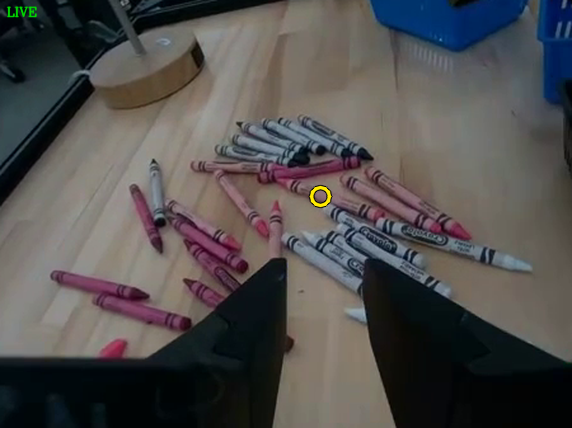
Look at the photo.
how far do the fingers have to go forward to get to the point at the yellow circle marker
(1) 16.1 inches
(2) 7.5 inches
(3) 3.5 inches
2
